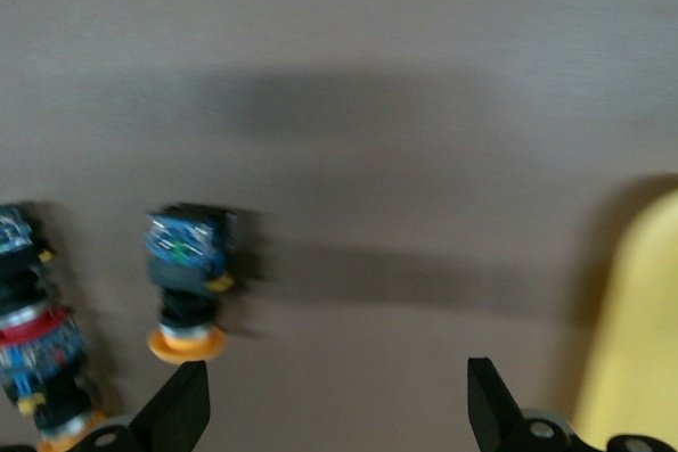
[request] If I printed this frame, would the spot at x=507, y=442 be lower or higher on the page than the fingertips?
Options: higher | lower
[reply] lower
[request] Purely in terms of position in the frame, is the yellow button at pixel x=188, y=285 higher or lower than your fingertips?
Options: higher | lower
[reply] higher
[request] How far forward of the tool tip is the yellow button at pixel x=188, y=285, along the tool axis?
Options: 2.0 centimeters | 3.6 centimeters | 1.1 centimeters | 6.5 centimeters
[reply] 6.5 centimeters
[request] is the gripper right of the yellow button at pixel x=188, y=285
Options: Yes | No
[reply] Yes
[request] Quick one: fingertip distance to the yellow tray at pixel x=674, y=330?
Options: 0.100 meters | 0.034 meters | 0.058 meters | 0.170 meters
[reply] 0.170 meters
